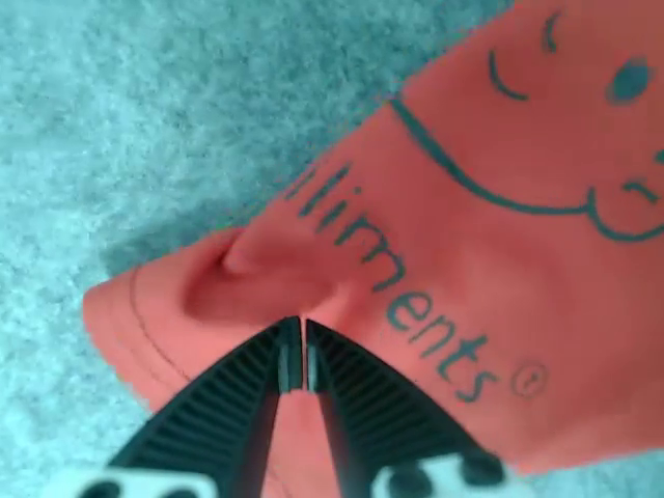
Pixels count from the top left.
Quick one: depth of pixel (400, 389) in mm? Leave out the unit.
99
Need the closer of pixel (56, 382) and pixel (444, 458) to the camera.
pixel (444, 458)
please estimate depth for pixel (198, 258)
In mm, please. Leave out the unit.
130
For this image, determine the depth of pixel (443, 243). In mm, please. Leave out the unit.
130
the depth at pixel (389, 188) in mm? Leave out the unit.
126
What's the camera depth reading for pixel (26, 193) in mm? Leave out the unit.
135
